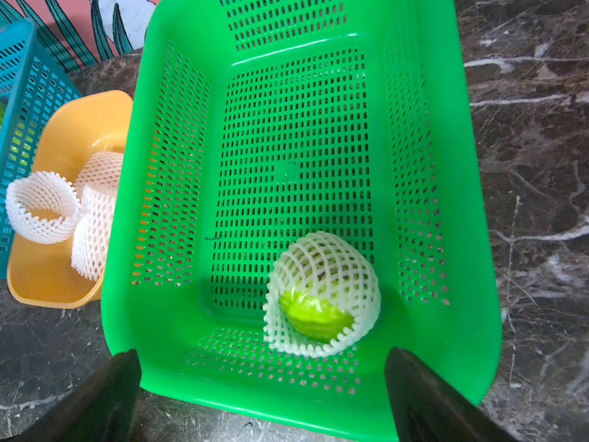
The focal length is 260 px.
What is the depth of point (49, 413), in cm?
6.7
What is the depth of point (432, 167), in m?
0.17
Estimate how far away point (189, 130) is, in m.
0.30
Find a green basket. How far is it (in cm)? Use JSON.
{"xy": [300, 127], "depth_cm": 29.0}
